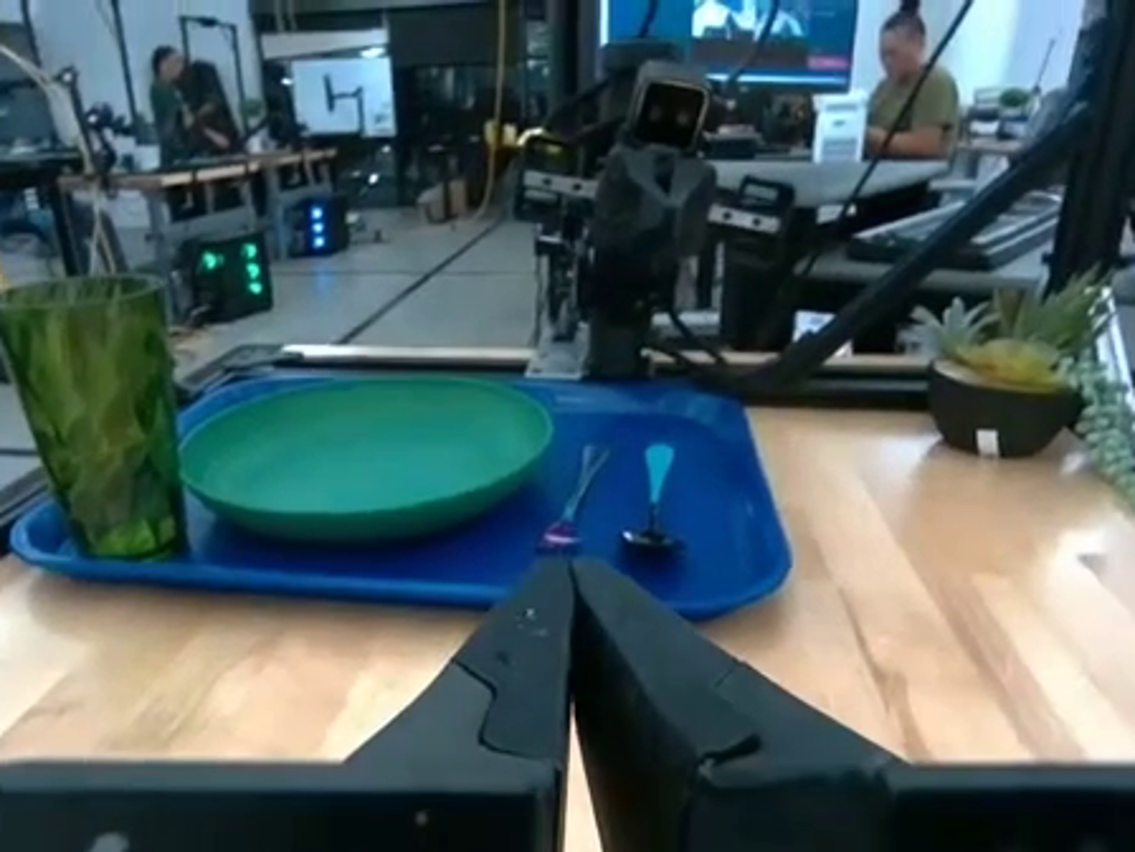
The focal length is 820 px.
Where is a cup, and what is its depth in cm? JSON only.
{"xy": [79, 328], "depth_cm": 41.4}
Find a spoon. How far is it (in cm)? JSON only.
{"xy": [649, 541], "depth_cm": 47.1}
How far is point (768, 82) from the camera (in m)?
1.254
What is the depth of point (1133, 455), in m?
0.544
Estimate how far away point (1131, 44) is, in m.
0.557
